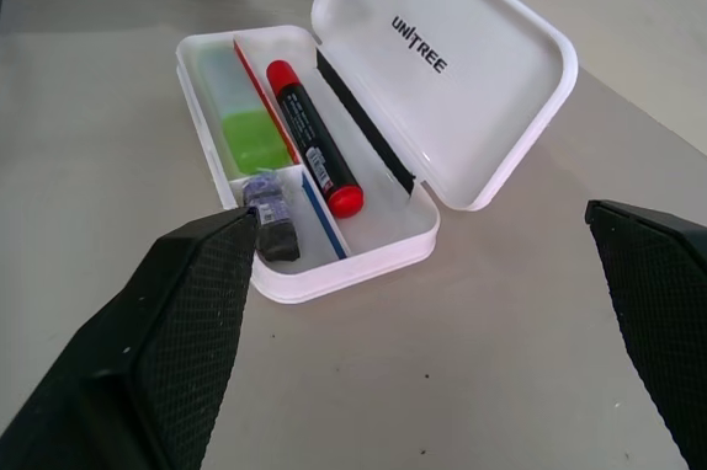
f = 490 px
Prompt: If a vertical line swept across the image from left to right, which would it hit last: the red marker at pixel column 325, row 164 or the lid at pixel column 457, row 71?
Response: The lid

Prompt: If the image were flipped so that left becomes right, which side of the lid at pixel column 457, row 71 would the red marker at pixel column 325, row 164 be on, left or right?
Response: Right

Prompt: When a scanner sweeps this picture from top to bottom, does it reach the lid at pixel column 457, row 71 earlier than the red marker at pixel column 325, row 164?
Response: Yes

